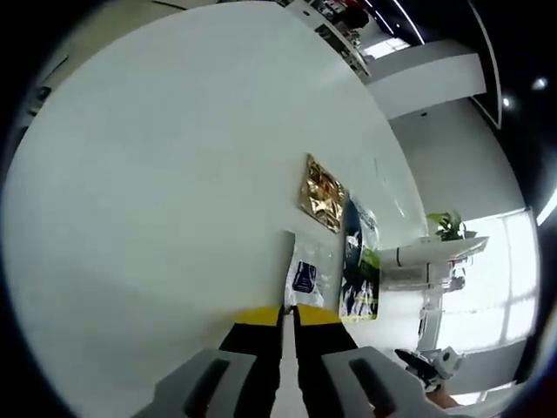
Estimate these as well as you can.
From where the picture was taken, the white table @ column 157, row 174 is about 3.2 in away.
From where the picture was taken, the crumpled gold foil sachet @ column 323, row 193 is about 7.0 in away.
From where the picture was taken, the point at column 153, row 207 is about 3.1 in away.
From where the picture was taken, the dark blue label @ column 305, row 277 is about 5.7 in away.
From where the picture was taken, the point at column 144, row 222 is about 2.9 in away.
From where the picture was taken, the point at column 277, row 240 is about 5.2 in away.
